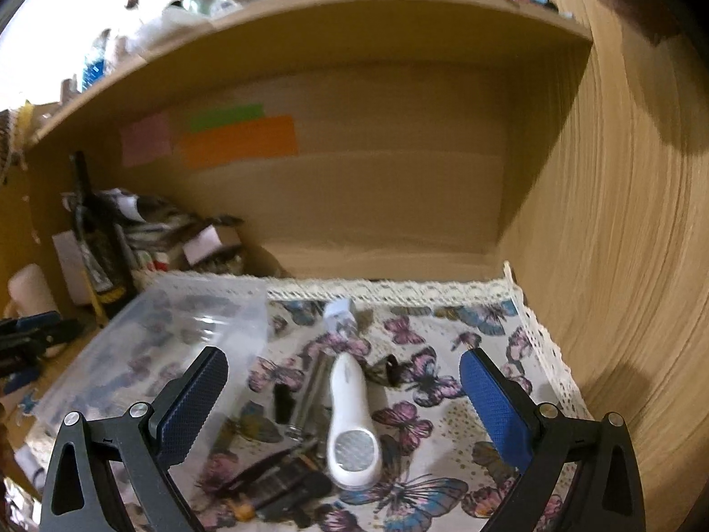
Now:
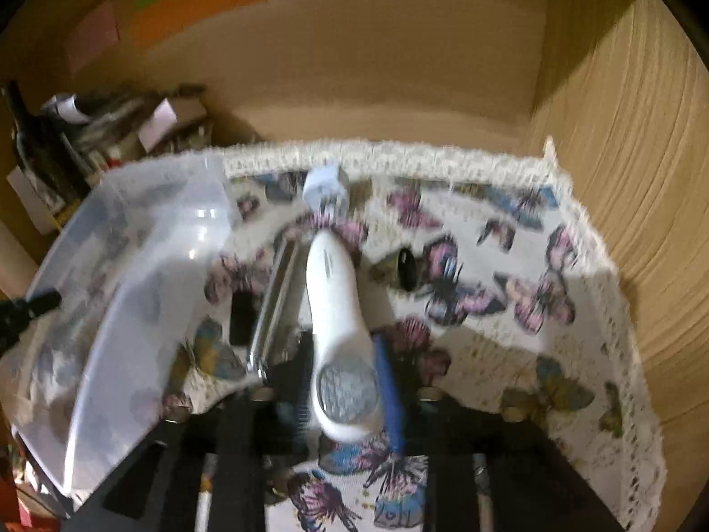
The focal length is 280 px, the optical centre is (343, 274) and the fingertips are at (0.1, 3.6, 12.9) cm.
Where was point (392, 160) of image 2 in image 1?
[388, 294]
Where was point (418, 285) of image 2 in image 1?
[407, 381]
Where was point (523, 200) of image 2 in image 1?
[488, 314]
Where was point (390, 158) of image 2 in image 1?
[387, 292]
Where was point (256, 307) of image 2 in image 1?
[294, 397]
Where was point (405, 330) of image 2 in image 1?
[399, 409]
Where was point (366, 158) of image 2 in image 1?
[369, 293]
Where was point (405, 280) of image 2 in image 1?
[391, 379]
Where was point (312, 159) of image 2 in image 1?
[327, 293]
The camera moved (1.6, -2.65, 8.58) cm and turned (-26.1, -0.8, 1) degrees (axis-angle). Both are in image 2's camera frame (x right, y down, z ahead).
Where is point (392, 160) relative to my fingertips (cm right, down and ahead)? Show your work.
In image 1: (388, 294)
Lens distortion: small
Corrected for the turn = (388, 294) rotated by (26.1, 0.8, -1) degrees = (395, 160)
Parallax in x = 395 - 392 = 3 px, too small to triangulate
Depth by eye ~ 26.7 cm
Right of the camera ~ 5.1 cm
Down from the camera ~ -11.6 cm
From the fingertips = (right, down, depth) - fingertips = (5.1, -11.6, 26.7) - (0.1, 3.6, 12.9) = (5.0, -15.2, 13.8) cm
Is that point where the fingertips would close? no
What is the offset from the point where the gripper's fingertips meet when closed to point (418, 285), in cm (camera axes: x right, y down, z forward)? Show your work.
In image 1: (407, 381)
Lens distortion: too large to triangulate
Depth by eye ~ 19.5 cm
Right of the camera ~ 5.4 cm
Down from the camera ~ 0.8 cm
From the fingertips = (right, down, depth) - fingertips = (5.4, 0.8, 19.5) - (0.1, 3.6, 12.9) = (5.3, -2.8, 6.6) cm
Is that point where the fingertips would close? no
